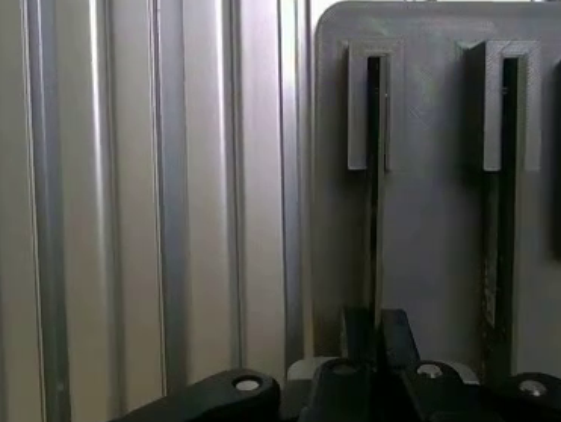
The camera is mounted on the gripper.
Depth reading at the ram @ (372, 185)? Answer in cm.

16.5 cm

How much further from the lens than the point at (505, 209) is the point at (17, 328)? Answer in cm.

4.3 cm

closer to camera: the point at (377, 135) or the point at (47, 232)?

The point at (377, 135)

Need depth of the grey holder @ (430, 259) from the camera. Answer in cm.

18.2 cm

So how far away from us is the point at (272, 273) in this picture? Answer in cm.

19.3 cm

